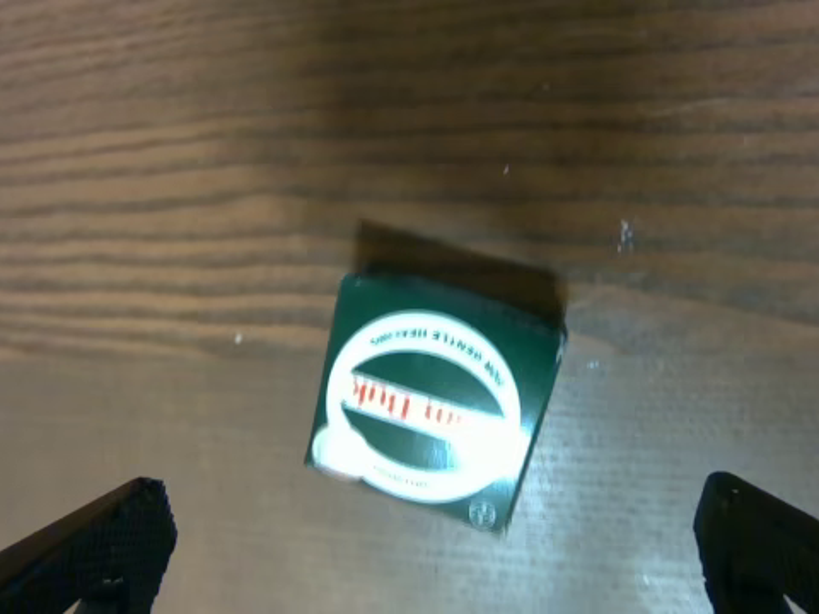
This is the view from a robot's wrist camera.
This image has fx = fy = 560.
- How wide must the gripper open to fit around the green box in metres? Number only.
= 0.062
